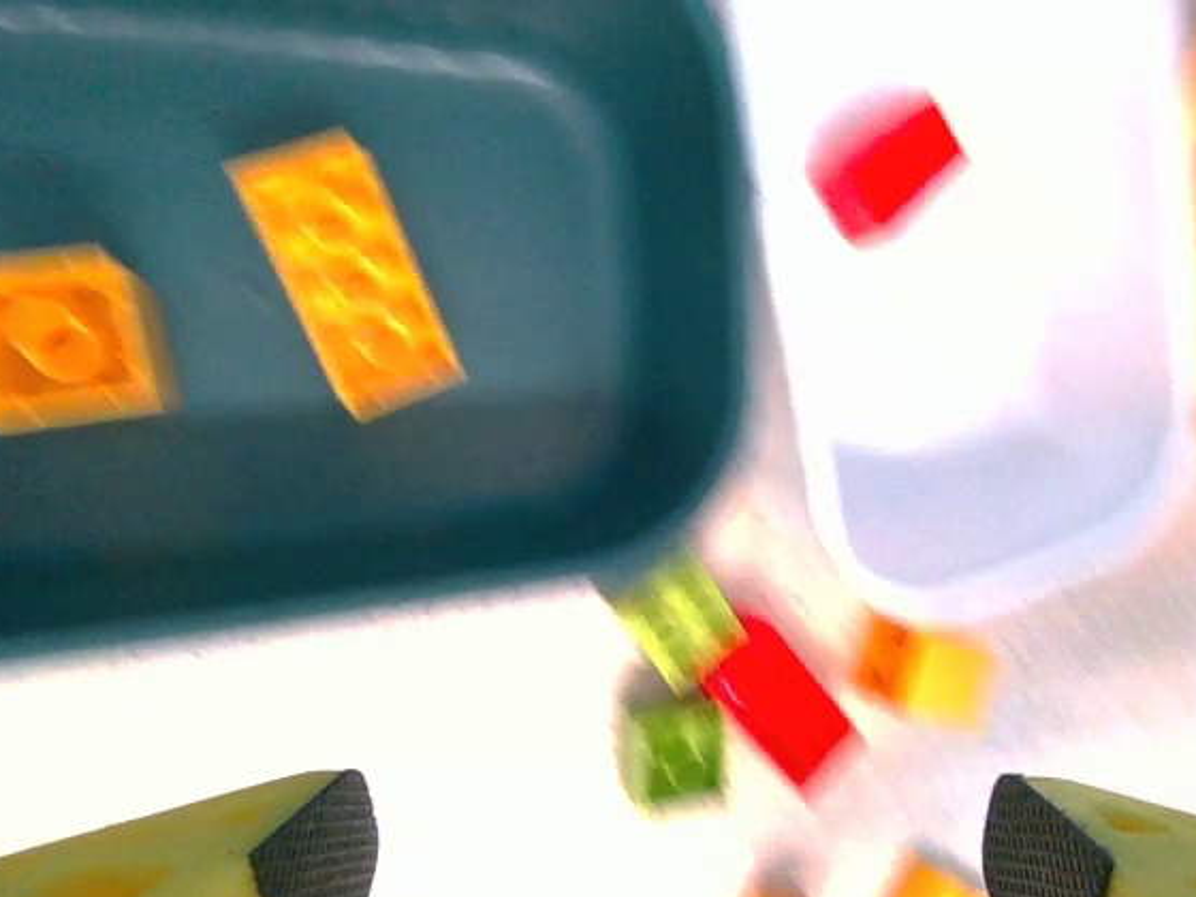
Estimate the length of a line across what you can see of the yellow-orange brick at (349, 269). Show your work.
Actual size ≈ 3.4 cm
Opposite edges: (289, 298), (407, 243)
Size in pixels = √((407 − 289)² + (298 − 243)²) = 130 px
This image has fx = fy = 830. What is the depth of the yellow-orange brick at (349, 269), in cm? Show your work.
Distance from the camera = focal length × actual size / size in pixels = 830 × 3.4 / 130 = 21.7 cm
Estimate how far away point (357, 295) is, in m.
0.218
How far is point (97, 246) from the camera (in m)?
0.212
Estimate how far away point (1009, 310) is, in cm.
33.2
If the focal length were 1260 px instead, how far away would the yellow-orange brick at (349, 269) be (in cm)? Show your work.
Distance from the camera = focal length × actual size / size in pixels = 1260 × 3.4 / 130 = 33.0 cm
